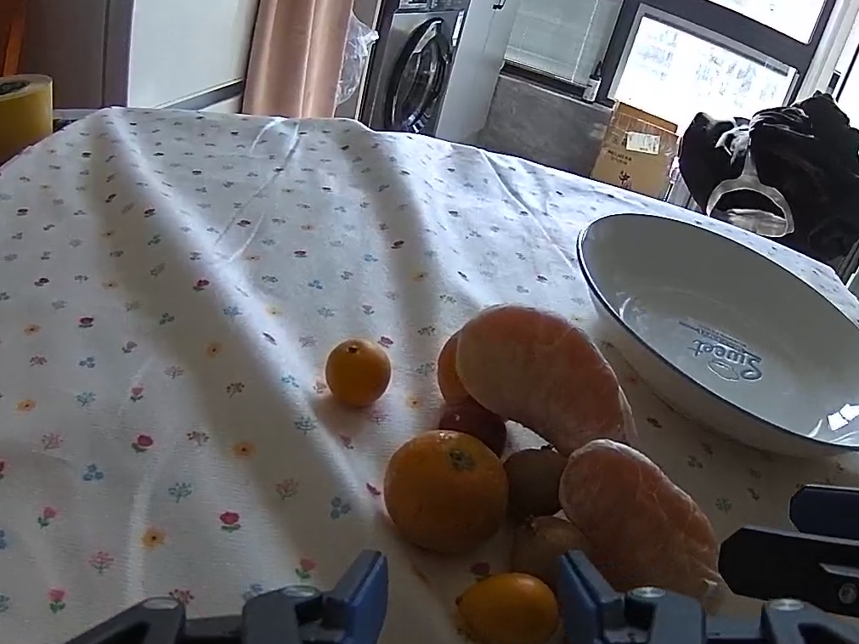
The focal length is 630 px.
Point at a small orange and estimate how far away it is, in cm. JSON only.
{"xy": [357, 371], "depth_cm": 23.2}
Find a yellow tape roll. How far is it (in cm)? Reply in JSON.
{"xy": [3, 114], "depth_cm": 30.8}
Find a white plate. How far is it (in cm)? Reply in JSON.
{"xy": [730, 336], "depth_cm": 35.7}
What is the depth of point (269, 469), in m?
0.206
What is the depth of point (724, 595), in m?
0.217
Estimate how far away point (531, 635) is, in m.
0.174
